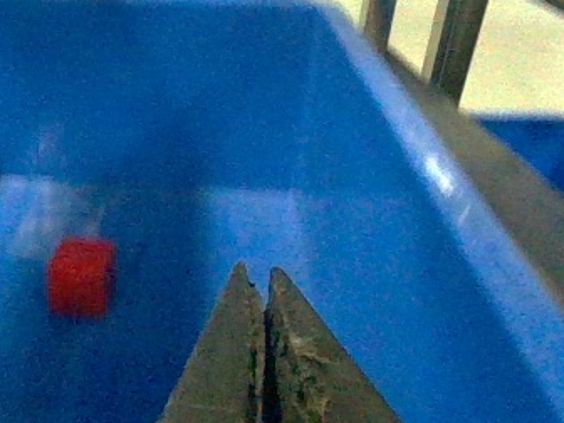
width of the small red magnetic cube at column 84, row 262 (centimeters) ... 4.0
